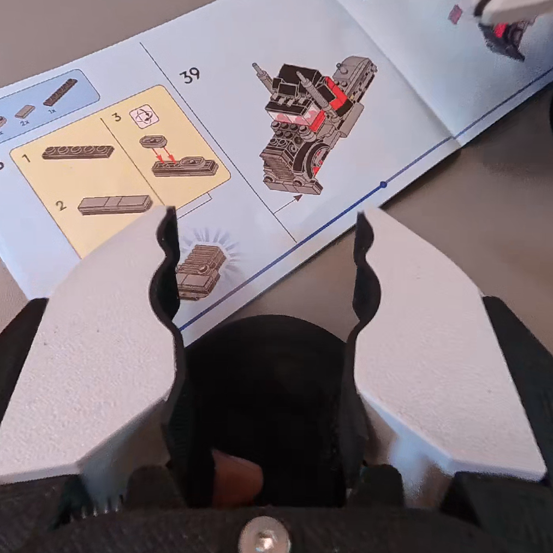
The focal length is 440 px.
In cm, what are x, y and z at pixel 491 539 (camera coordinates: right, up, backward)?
(2.4, -2.9, -5.3)

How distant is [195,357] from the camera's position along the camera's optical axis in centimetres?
14.6

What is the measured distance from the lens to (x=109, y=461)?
0.065 meters

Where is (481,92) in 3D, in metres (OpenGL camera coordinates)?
(0.108, 0.100, -0.229)

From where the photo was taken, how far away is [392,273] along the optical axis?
3.85 inches

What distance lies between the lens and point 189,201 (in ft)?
0.576

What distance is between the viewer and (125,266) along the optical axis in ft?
0.325

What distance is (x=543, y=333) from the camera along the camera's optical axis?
20.0cm

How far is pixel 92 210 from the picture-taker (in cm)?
16.5

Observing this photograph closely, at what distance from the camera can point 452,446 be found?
2.60 inches

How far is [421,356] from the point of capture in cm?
7.9
